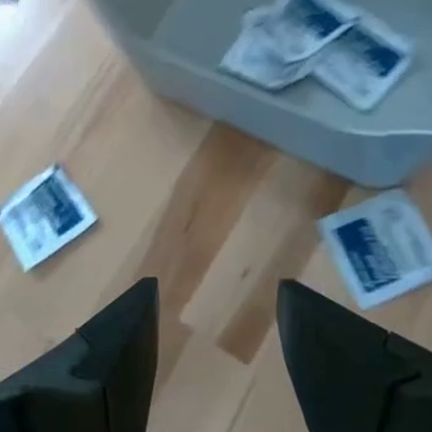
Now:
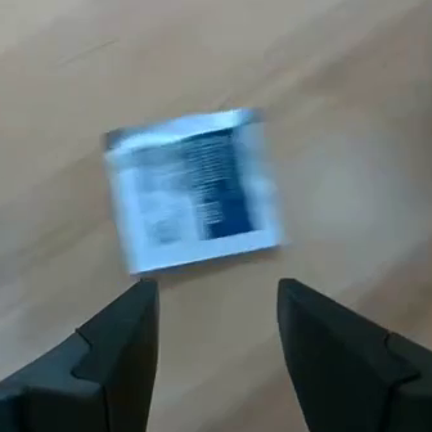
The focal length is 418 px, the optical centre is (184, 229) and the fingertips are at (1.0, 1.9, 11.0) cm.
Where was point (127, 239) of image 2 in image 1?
[21, 256]
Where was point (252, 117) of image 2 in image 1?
[56, 167]
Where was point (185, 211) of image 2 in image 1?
[44, 228]
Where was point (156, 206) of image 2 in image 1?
[29, 233]
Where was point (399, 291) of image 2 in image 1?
[174, 216]
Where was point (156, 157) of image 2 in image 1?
[21, 209]
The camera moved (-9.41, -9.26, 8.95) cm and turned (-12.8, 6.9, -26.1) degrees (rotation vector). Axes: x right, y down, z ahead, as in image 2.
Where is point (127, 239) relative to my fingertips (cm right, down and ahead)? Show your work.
Same point in image 1: (21, 256)
Lens distortion: small
With the camera's turn undone = (21, 256) rotated by (12.8, -6.9, 26.1) degrees = (-18, 70)
Disparity in y = 70 − 239 = -169 px
Pixels from centre = 70 − 229 = -159 px
Depth = (focal length × move down − pixels from centre × move ahead) / disparity = (418 × (-9.26) − (-159) × 8.95) / (-169) = (-3870.68 − (-1423.05)) / (-169) = -2447.63 / (-169) = 14.5 cm
Right of the camera = (x − centre x) × depth / focal length = (127 − 184) × 14.5 / 418 = -2.0 cm
Down from the camera = (y − centre y) × depth / focal length = (239 − 229) × 14.5 / 418 = 0.3 cm
From the fingertips = (right, down, depth) − fingertips = (-2.0, 0.3, 14.5) − (1.0, 1.9, 11.0) = (-3.0, -1.6, 3.5) cm
Between the fingers? no
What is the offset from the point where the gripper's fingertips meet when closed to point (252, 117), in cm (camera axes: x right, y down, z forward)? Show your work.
Same point in image 1: (56, 167)
Lens distortion: small
With the camera's turn undone = (56, 167) rotated by (12.8, -6.9, 26.1) degrees = (56, -5)
Disparity in x = 56 − 252 = -196 px
Pixels from centre = 56 − 184 = -128 px
Depth = (focal length × move right − pixels from centre × move ahead) / disparity = (418 × (-9.41) − (-128) × 8.95) / (-196) = (-3933.38 − (-1145.6)) / (-196) = -2787.78 / (-196) = 14.2 cm
Right of the camera = (x − centre x) × depth / focal length = (252 − 184) × 14.2 / 418 = 2.3 cm
Down from the camera = (y − centre y) × depth / focal length = (117 − 229) × 14.2 / 418 = -3.8 cm
From the fingertips = (right, down, depth) − fingertips = (2.3, -3.8, 14.2) − (1.0, 1.9, 11.0) = (1.3, -5.7, 3.2) cm
Between the fingers? no
